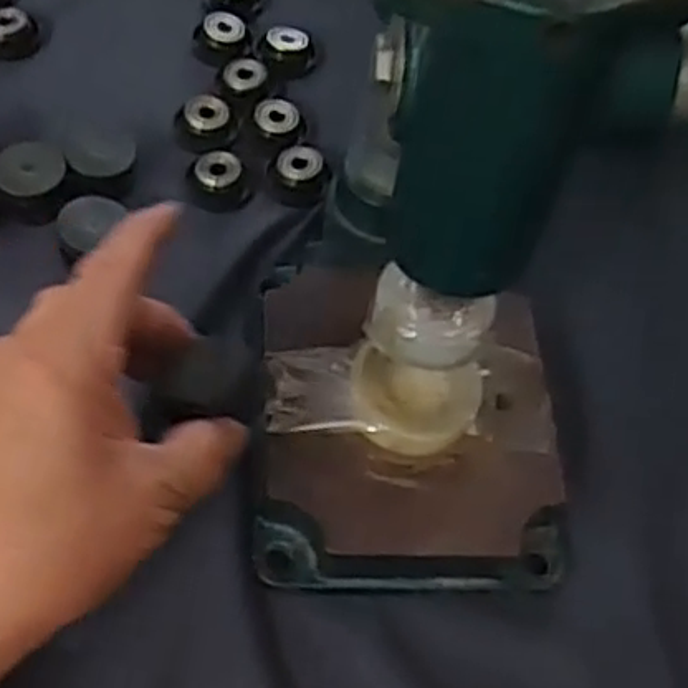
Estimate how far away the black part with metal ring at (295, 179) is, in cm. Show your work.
Edges: (299, 144), (299, 207)
Physical size ≈ 3.0 cm
Apparent size = 207 - 144 = 63 px
Focal length ≈ 970 px
Distance from the camera = focal length · physical size / apparent size = 970 · 3.0 / 63 = 46.2 cm
